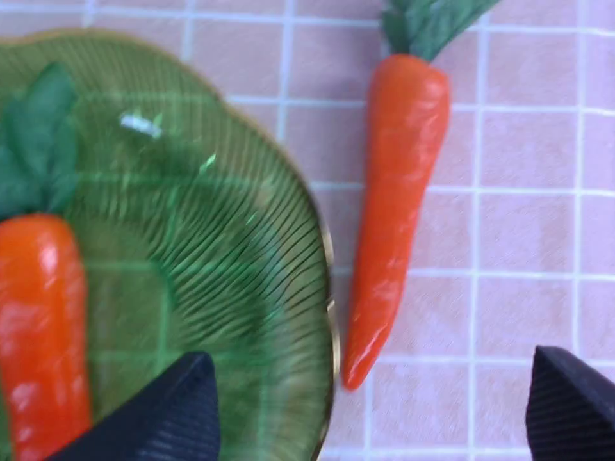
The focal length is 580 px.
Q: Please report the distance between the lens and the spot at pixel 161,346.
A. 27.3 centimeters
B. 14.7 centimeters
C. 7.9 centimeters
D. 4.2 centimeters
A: A
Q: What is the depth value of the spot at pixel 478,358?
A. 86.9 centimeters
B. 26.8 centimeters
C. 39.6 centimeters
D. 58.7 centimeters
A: B
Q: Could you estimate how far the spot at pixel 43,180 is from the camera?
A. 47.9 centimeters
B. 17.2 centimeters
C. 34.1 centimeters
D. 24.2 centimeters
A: D
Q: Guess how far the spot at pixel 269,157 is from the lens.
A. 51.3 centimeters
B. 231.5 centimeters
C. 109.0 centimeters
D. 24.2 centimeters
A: D
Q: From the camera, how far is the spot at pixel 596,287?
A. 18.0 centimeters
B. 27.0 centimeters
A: B
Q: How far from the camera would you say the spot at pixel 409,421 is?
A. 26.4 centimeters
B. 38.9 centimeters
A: A
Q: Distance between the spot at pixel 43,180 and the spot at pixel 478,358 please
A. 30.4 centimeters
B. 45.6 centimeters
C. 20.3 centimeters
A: C
